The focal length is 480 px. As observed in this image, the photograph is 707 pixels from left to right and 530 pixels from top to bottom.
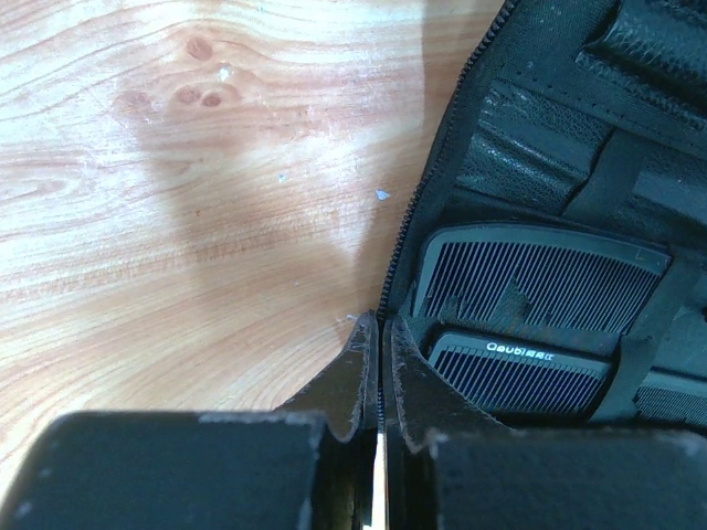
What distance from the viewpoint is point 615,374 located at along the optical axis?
0.178 metres

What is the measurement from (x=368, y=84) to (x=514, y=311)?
0.088 m

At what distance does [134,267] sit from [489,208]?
102 millimetres

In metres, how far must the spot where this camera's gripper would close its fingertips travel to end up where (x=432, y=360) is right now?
0.023

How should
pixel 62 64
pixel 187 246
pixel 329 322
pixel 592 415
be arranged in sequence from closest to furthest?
pixel 62 64
pixel 187 246
pixel 329 322
pixel 592 415

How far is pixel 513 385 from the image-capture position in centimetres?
17.1

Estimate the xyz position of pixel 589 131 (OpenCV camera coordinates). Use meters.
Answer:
(0.070, -0.039, 0.137)

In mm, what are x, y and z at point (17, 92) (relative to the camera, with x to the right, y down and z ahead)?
(-72, -37, 107)

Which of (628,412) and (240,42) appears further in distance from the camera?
(628,412)

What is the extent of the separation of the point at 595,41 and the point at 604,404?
13.7 cm

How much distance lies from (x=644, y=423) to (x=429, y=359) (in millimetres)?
120

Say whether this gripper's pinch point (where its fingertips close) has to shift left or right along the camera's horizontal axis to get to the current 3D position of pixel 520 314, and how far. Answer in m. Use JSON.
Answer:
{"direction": "right", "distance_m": 0.049}

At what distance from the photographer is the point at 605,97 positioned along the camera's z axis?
0.420 feet

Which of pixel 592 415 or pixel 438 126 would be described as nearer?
pixel 438 126

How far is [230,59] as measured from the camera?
0.377 ft

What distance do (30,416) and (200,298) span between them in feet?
0.188

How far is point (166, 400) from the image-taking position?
146mm

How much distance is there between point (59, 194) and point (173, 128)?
3.1 cm

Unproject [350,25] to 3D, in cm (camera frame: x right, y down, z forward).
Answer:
(0.0, -5.9, 11.8)

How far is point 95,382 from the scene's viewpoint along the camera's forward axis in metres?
0.138

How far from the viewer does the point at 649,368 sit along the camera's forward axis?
18.3cm

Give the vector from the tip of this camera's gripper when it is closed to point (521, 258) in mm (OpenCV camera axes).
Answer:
(45, -21, 1)

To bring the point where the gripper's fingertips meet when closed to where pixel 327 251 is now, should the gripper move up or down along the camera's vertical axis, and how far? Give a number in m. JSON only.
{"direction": "up", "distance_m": 0.023}

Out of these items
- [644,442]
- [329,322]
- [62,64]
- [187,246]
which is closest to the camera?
[644,442]

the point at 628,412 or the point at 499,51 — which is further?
the point at 628,412

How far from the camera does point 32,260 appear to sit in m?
0.121

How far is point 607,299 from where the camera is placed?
0.539 feet
